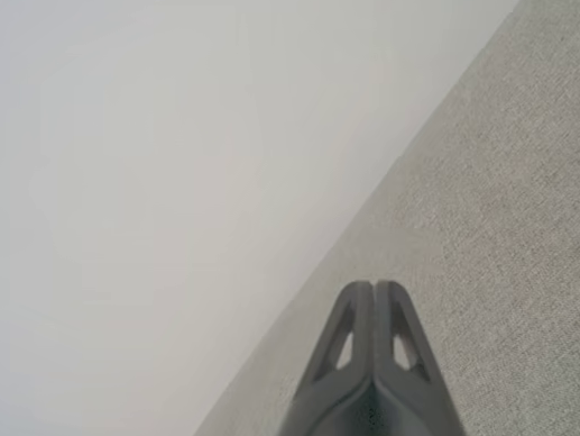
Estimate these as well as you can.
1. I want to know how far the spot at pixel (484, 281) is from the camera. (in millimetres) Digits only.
242
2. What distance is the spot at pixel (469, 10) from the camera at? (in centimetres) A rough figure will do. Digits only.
51
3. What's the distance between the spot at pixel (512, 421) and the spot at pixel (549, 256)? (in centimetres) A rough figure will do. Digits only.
7
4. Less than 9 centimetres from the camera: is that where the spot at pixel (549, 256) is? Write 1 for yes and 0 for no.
0
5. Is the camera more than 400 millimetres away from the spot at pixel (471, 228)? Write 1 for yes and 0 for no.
0
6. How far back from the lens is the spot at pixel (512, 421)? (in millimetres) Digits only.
191
